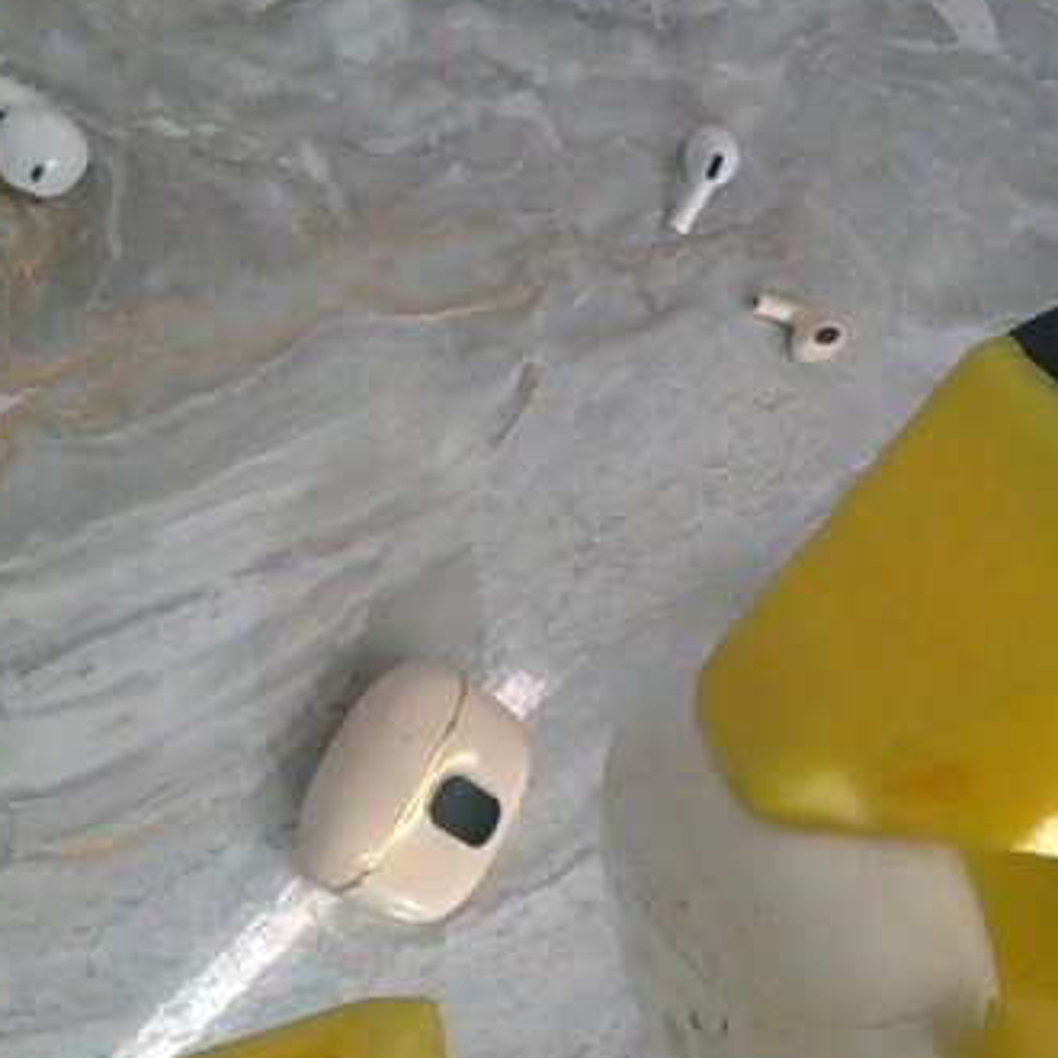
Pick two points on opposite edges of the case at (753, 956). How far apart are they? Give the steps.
Physical size ~ 3.0 cm
Endpoints: (628, 986), (978, 905)
Size in pixels = sqrt((978 - 628)**2 + (986 - 905)**2) = 359 px
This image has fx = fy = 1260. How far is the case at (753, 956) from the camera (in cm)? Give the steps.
Distance from the camera = focal length * physical size / size in pixels = 1260 * 3.0 / 359 = 10.5 cm
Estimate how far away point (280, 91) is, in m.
0.27
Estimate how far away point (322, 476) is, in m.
0.28
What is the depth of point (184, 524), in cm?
26.2
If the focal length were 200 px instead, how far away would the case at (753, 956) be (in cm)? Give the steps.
Distance from the camera = focal length * physical size / size in pixels = 200 * 3.0 / 359 = 1.7 cm
